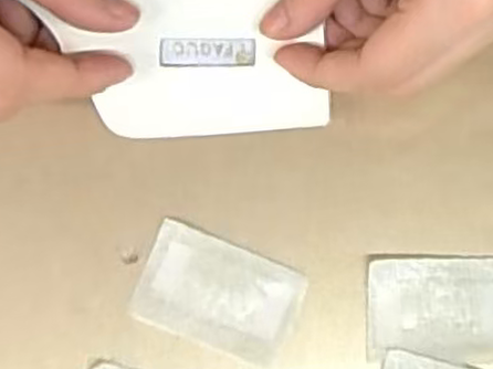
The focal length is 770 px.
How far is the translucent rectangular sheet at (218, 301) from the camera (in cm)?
26.6
